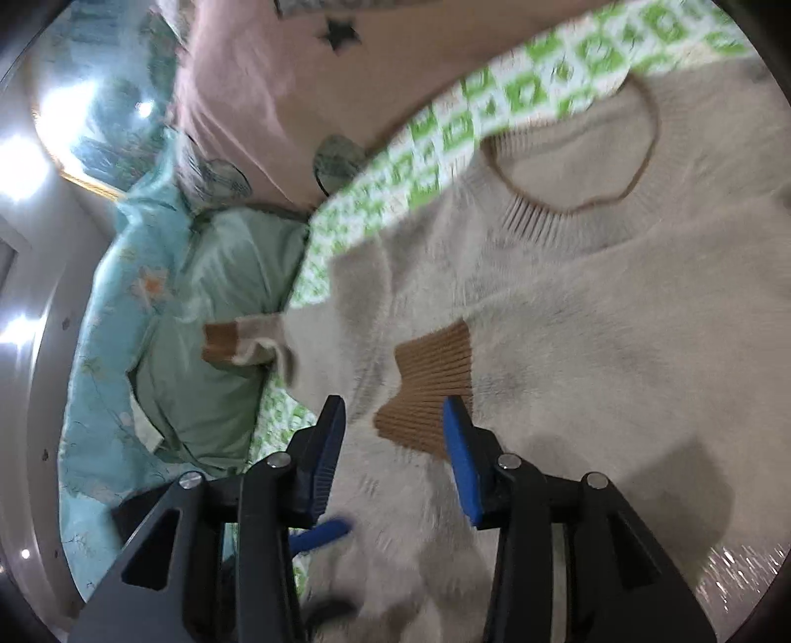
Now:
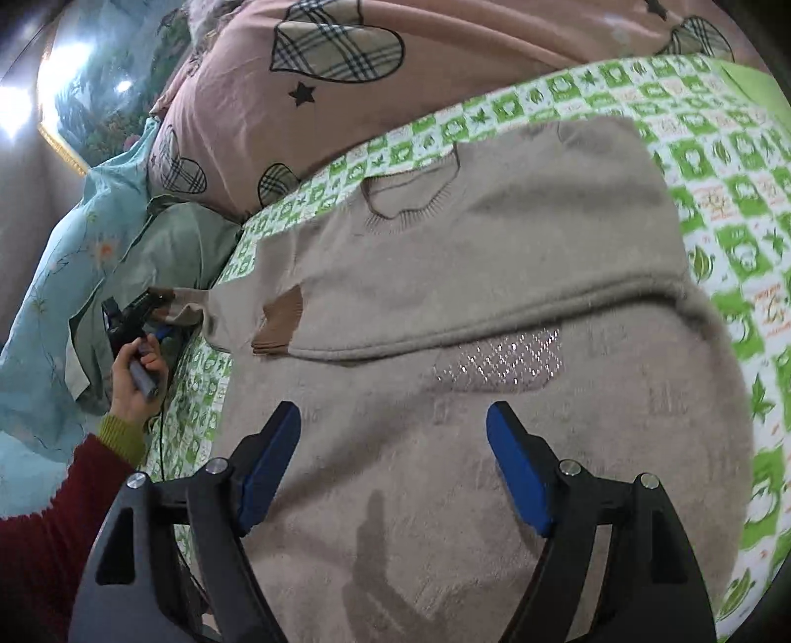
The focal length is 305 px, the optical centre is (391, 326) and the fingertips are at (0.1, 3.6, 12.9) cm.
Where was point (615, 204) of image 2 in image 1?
out of view
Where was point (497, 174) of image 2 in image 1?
[748, 133]
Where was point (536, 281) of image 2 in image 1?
out of view
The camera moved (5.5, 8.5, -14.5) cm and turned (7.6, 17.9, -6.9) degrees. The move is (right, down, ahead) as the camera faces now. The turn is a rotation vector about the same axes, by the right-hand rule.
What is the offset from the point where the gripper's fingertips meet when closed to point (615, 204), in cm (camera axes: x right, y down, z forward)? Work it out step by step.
Same point in image 1: out of view, so can't triangulate
Depth by eye ≈ 15.3 cm
Right of the camera ≈ 15.2 cm
Down from the camera ≈ -8.3 cm
Offset = (right, down, depth) - fingertips = (15.2, -8.3, 15.3) - (0.1, 3.6, 12.9) = (15.1, -11.9, 2.4) cm
Between the fingers? no
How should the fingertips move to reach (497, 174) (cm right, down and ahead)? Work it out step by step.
Same point in image 1: (748, 133)
Lens distortion: too large to triangulate
Depth by eye ≈ 24.5 cm
Right of the camera ≈ 9.8 cm
Down from the camera ≈ -14.1 cm
Offset = (right, down, depth) - fingertips = (9.8, -14.1, 24.5) - (0.1, 3.6, 12.9) = (9.7, -17.7, 11.6) cm
Between the fingers? no
